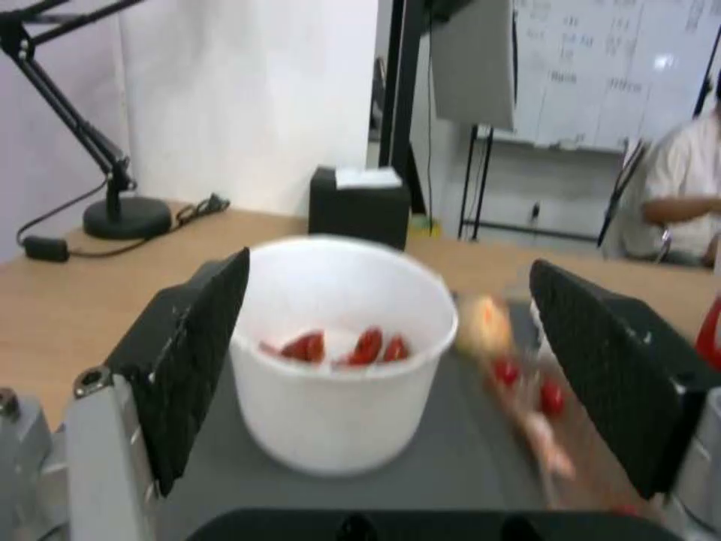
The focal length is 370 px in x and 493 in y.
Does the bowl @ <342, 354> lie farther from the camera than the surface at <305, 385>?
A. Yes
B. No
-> A. Yes
